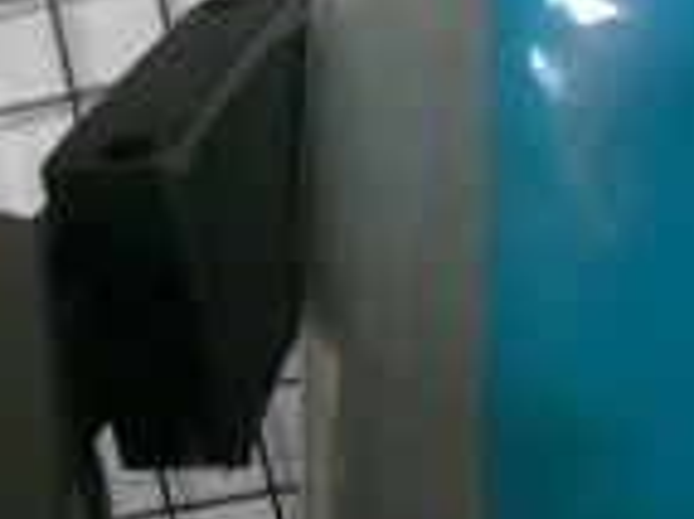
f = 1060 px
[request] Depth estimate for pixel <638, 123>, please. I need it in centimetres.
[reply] Roughly 6.9 centimetres
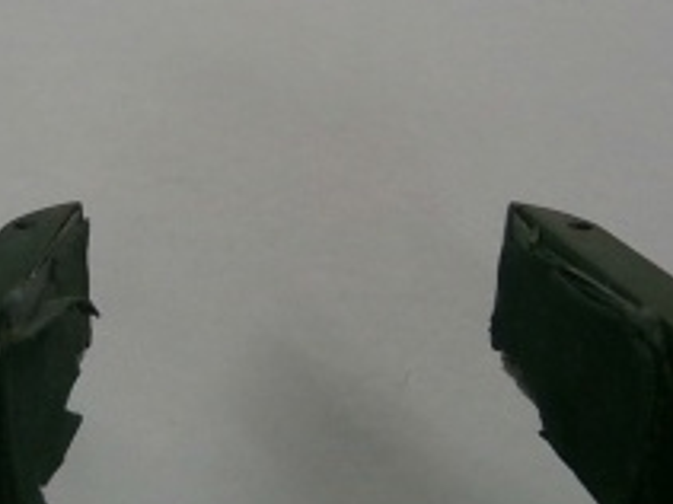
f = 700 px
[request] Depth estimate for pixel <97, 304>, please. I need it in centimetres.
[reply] Roughly 15.4 centimetres
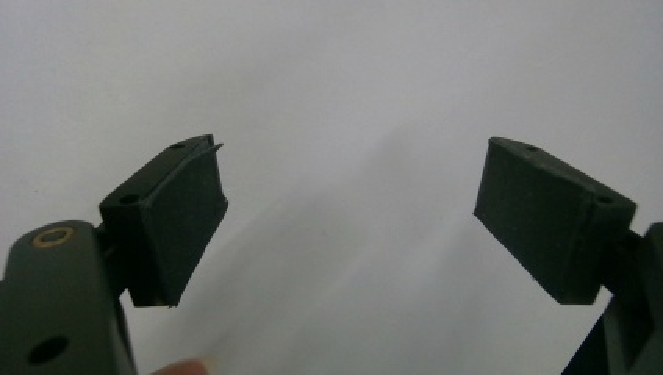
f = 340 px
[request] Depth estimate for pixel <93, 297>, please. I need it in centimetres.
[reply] Roughly 5.4 centimetres
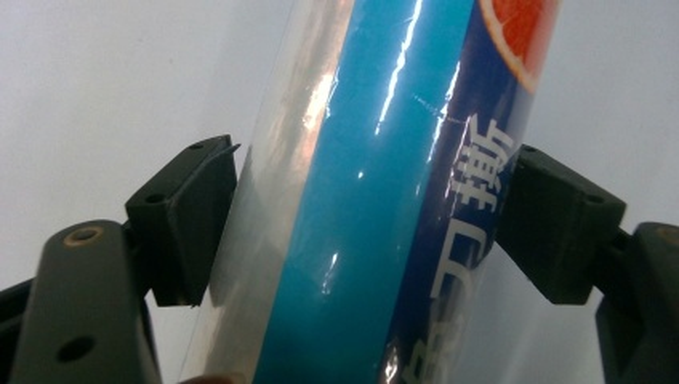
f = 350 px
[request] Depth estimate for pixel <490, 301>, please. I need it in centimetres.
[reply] Roughly 11.8 centimetres
